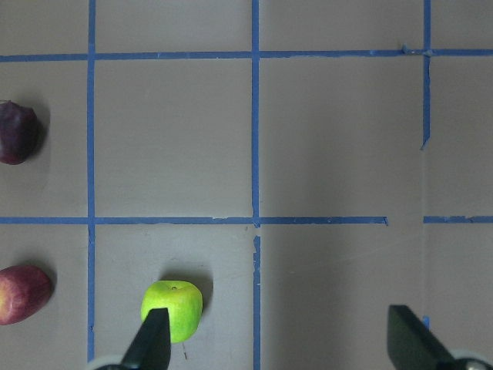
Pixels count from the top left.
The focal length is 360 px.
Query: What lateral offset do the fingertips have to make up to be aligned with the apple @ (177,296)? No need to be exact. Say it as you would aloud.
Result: left: ten centimetres
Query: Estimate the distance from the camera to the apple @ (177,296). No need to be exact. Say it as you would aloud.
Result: forty-five centimetres
